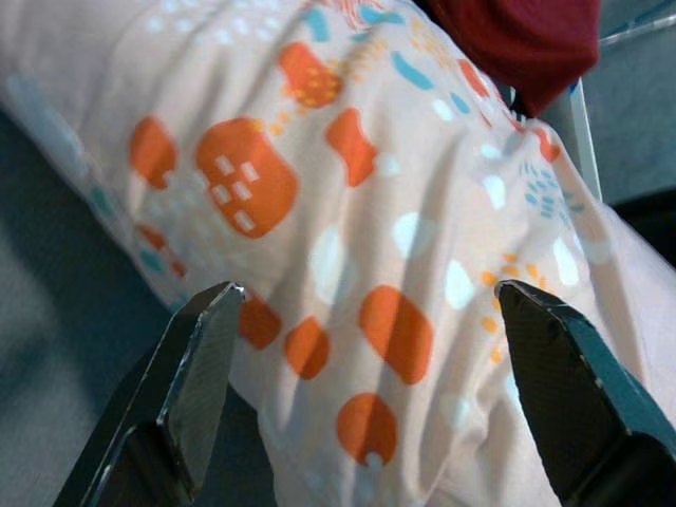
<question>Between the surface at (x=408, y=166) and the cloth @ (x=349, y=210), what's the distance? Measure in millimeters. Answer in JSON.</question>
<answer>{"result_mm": 32}</answer>
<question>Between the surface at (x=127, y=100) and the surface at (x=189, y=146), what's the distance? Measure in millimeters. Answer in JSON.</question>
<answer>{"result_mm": 33}</answer>
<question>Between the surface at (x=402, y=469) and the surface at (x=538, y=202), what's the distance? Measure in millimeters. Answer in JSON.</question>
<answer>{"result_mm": 141}</answer>
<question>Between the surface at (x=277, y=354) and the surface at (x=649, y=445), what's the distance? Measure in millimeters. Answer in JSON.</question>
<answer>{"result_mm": 115}</answer>
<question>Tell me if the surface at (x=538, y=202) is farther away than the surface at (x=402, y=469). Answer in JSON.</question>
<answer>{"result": true}</answer>
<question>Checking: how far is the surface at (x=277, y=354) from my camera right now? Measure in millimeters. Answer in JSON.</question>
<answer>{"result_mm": 156}</answer>
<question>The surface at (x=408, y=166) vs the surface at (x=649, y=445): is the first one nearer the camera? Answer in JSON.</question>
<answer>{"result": false}</answer>
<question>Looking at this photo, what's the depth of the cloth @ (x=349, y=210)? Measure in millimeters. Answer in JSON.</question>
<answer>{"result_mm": 159}</answer>
